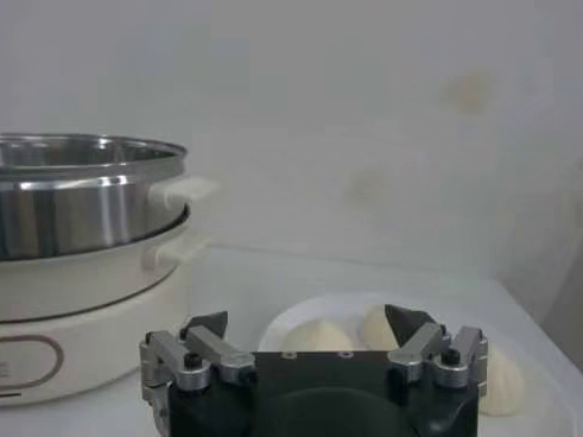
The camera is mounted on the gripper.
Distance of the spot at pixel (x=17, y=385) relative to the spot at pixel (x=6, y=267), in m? Roughly 0.117 m.
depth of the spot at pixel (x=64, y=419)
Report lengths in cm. Depth: 34.6 cm.
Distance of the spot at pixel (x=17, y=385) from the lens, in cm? Around 33.6 cm.
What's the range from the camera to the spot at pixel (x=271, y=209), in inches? It's 29.4 in away.
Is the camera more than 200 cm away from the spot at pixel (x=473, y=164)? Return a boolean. false
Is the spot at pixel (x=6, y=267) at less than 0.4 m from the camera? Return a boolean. true
